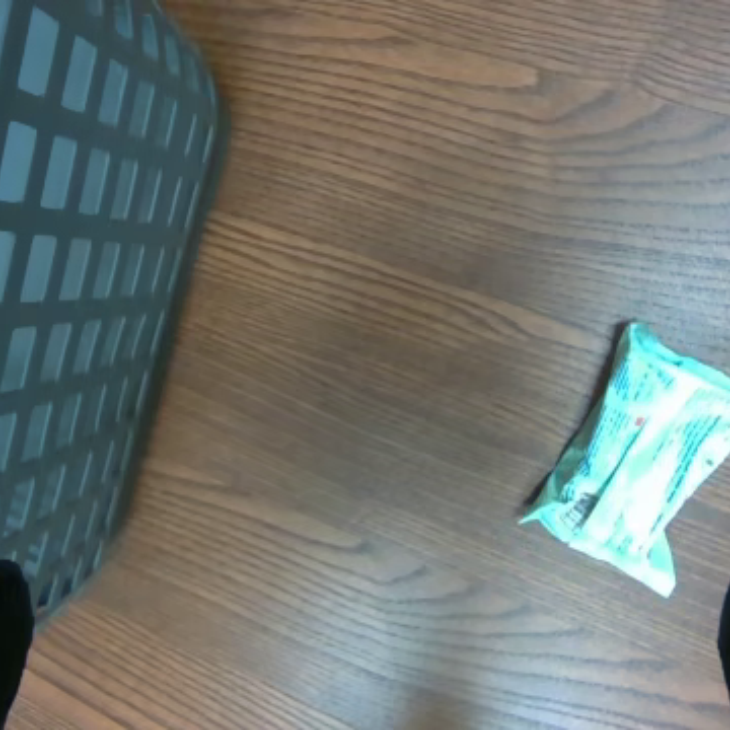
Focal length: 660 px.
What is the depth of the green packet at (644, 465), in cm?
35.0
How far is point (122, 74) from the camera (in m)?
0.26
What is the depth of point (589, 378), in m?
0.36
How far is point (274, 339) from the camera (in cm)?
40.4
